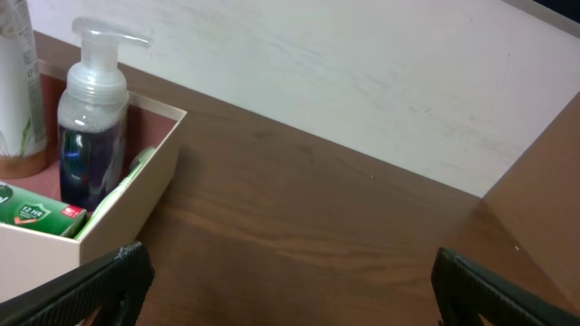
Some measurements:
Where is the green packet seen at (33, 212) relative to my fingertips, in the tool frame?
19.5 cm left; 5.6 cm down; 11.3 cm forward

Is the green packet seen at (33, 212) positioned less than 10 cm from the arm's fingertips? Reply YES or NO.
NO

